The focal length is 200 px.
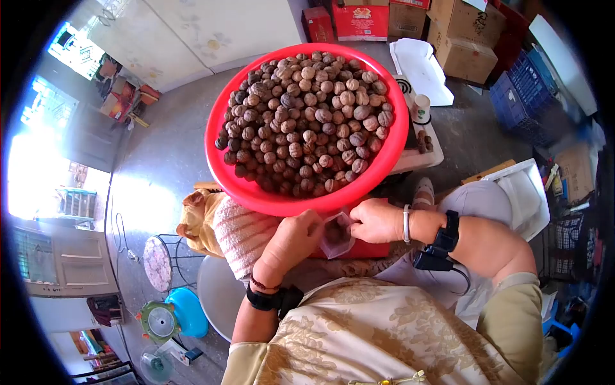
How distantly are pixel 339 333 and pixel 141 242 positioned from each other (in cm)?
178.8

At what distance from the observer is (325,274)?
0.483 meters

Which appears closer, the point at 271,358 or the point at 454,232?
the point at 271,358

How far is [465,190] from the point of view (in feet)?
1.022

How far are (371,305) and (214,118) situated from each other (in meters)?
0.589

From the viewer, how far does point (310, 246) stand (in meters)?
0.342

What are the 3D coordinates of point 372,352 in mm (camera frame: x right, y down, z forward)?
(71, 185, 170)

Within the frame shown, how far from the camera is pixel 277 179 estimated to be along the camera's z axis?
496mm

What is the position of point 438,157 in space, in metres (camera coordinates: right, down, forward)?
(0.395, -0.121, 0.519)

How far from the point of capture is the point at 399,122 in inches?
15.46

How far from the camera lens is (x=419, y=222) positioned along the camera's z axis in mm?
256

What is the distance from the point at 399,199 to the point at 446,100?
25.69 inches

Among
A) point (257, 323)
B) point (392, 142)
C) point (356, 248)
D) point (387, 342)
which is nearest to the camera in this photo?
point (387, 342)

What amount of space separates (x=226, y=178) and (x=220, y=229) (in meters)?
0.124

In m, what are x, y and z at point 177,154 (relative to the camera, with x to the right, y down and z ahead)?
(-0.942, -0.286, 1.126)

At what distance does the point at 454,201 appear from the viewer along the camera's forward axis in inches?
13.30

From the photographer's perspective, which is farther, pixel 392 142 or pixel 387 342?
pixel 392 142

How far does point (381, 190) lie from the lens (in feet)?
2.551

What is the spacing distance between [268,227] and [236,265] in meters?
0.119

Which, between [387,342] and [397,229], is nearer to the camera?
[387,342]

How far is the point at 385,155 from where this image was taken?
0.394 metres

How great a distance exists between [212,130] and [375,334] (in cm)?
59.0

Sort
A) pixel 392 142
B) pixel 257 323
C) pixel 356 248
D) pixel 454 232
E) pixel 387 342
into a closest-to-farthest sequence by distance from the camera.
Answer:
pixel 387 342 → pixel 454 232 → pixel 257 323 → pixel 392 142 → pixel 356 248
